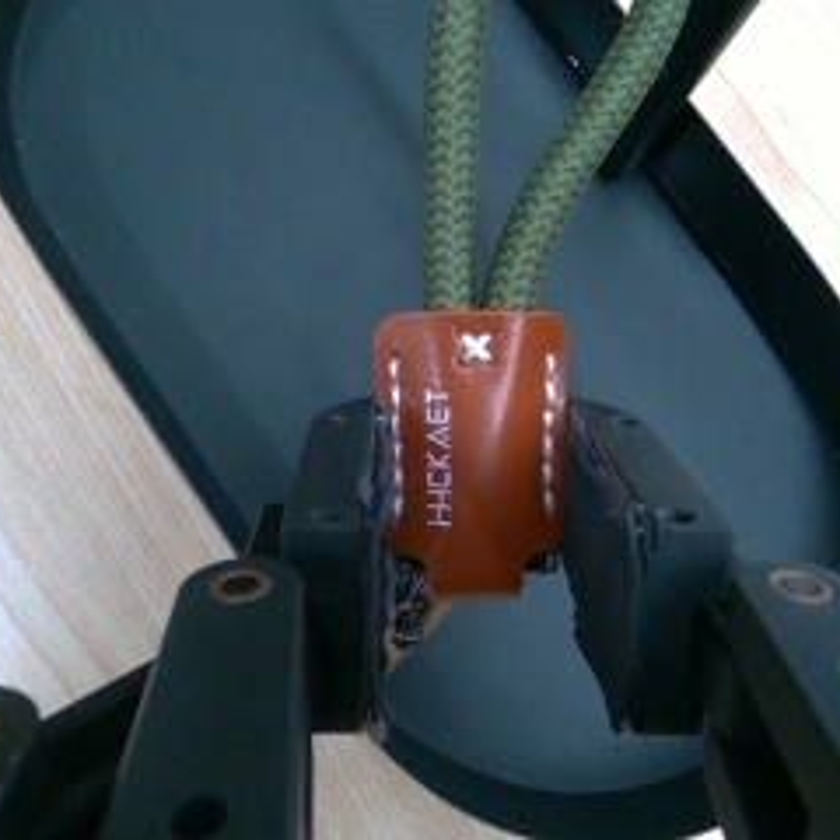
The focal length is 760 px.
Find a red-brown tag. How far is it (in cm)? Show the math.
Position in the image: (474, 393)
Edge pixels: (470, 313), (470, 596)
Size in pixels = 596 − 313 = 283 px
Physical size ≈ 3.6 cm
Depth = focal length × physical size ÷ size in pixels = 760 × 3.6 ÷ 283 = 9.7 cm
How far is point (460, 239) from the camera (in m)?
0.098
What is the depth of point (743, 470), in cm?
20.9
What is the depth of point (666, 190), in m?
0.216
